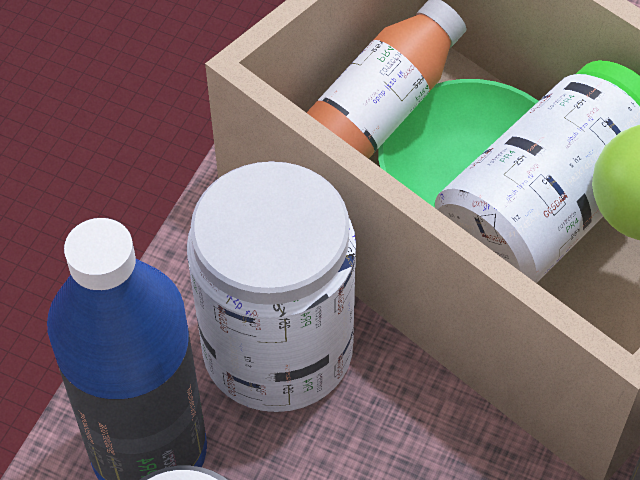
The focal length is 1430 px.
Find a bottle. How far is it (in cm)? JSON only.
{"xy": [389, 78], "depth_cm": 84.9}
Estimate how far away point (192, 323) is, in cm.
84.8
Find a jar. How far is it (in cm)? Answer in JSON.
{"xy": [545, 170], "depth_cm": 77.8}
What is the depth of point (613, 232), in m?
0.88
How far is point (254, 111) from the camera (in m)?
0.80
